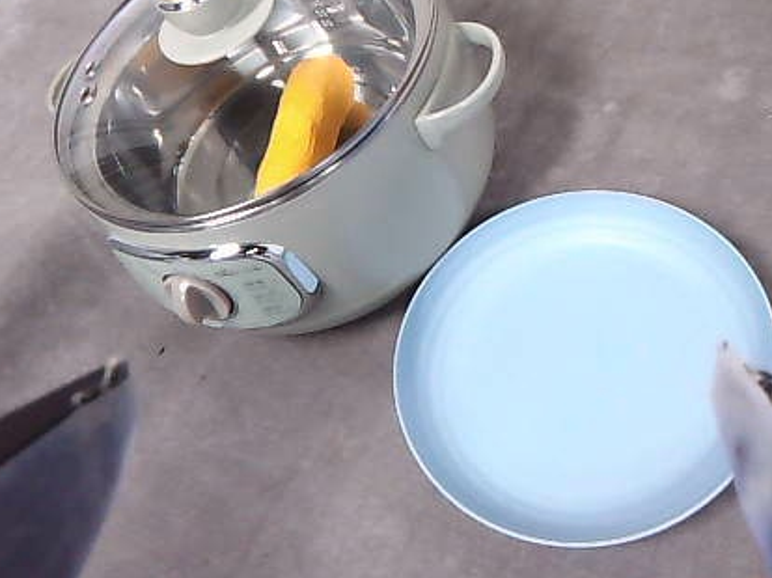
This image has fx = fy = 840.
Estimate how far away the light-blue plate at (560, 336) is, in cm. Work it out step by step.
Real span ~ 19.6 cm
Edges: (509, 535), (651, 200)
Span in pixels = sqrt((651 - 509)**2 + (535 - 200)**2) = 364 px
Distance from the camera = focal length * real span / span in pixels = 840 * 19.6 / 364 = 45.2 cm
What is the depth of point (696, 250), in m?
0.455
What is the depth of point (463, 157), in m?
0.475
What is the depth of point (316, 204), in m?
0.420
